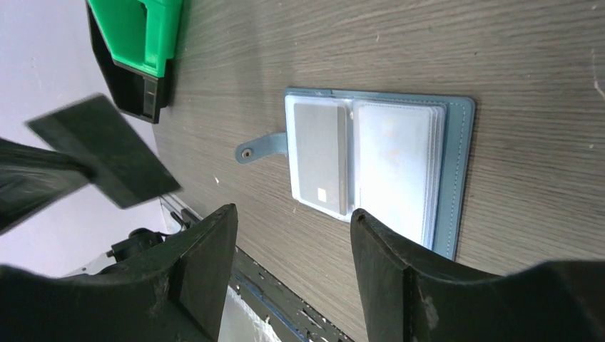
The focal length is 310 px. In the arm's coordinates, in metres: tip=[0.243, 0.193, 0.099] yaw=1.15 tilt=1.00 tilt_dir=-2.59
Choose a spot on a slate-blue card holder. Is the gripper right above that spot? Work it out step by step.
Slate-blue card holder: at (377, 167)
Going straight down, the gripper lands at: (392, 174)
Gap right in the image ≈ -0.012 m
Gap up in the image ≈ 0.002 m
Image right, in the arm's axes = (cos(yaw), sin(yaw)) = (cos(1.15), sin(1.15)) = (0.408, 0.913)
Image up, in the arm's axes = (-sin(yaw), cos(yaw)) = (-0.913, 0.408)
Move = gap right × image right + gap up × image up = -0.012 × (0.408, 0.913) + 0.002 × (-0.913, 0.408) = (-0.007, -0.010) m
Goal = tip + move = (0.243, 0.193) + (-0.007, -0.010) = (0.236, 0.183) m
Distance to move = √((-0.007)² + (-0.010)²) = 0.012 m
Lined up (within 0.02 m)? 0.012 < 0.02, so yes
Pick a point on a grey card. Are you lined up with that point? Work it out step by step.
Grey card: at (319, 156)
Going straight down, the gripper lands at: (392, 174)
Gap right in the image ≈ -0.067 m
Gap up in the image ≈ -0.005 m (measured parallel to the ground, though from here the point appears above the landing spot)
Image right, in the arm's axes = (cos(yaw), sin(yaw)) = (cos(1.15), sin(1.15)) = (0.408, 0.913)
Image up, in the arm's axes = (-sin(yaw), cos(yaw)) = (-0.913, 0.408)
Move = gap right × image right + gap up × image up = -0.067 × (0.408, 0.913) + (-0.005) × (-0.913, 0.408) = (-0.023, -0.063) m
Goal = tip + move = (0.243, 0.193) + (-0.023, -0.063) = (0.220, 0.130) m
Distance to move = √((-0.023)² + (-0.063)²) = 0.067 m
Lined up (within 0.02 m)? 0.067 ≥ 0.02, so no
